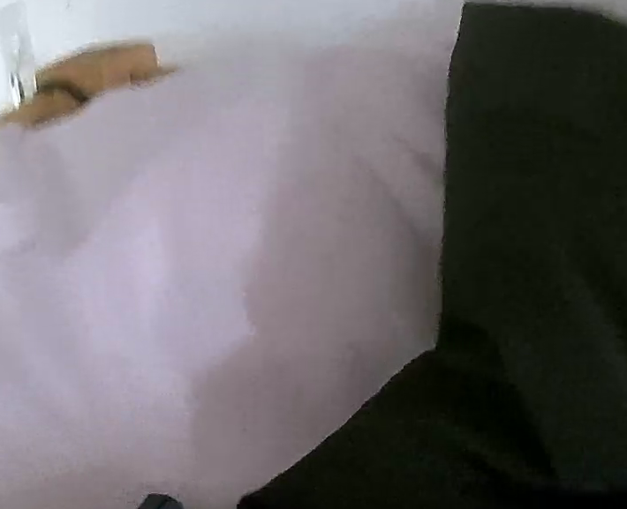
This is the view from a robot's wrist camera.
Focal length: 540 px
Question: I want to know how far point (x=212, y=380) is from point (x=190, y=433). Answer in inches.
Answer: 0.5 inches.

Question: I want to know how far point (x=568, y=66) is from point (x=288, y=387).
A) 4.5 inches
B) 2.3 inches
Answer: A)

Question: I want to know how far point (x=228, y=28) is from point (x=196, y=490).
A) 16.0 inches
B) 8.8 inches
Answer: A)

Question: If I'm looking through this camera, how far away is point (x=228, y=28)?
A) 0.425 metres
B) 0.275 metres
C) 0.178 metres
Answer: A)

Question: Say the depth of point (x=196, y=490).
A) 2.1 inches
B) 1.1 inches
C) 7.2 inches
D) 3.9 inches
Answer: D)

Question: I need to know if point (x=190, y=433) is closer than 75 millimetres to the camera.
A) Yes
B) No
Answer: B)

